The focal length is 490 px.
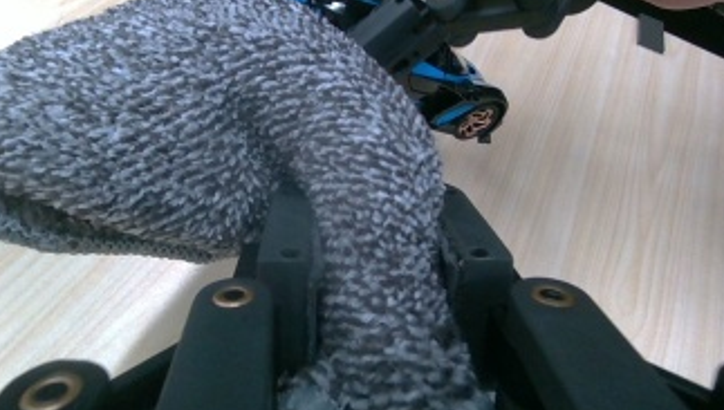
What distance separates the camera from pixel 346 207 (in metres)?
0.086

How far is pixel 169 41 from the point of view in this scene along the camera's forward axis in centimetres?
9.0

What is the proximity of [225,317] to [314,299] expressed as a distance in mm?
17

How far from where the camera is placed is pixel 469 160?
0.283m

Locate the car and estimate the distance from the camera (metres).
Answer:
(449,92), 0.192 metres

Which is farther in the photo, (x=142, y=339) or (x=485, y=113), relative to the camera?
(x=485, y=113)

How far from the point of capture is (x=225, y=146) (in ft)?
0.310

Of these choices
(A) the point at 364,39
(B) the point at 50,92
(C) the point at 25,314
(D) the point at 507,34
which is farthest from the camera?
(D) the point at 507,34

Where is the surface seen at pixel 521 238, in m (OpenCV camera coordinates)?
(0.082, 0.017, 0.263)

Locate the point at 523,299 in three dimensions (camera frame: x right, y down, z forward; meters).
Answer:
(0.023, 0.014, 0.074)

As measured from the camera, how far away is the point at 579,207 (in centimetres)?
28.5

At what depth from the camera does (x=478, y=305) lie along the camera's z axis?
0.080 m

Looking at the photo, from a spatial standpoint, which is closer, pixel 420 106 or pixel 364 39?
pixel 364 39

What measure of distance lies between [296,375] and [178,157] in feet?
0.151

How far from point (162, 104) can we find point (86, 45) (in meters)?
0.019

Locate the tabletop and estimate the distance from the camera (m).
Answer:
[628, 198], 0.300 m

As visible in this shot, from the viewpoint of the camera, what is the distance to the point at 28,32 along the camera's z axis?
25.0 centimetres

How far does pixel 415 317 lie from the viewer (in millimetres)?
78

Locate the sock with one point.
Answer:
(214, 144)
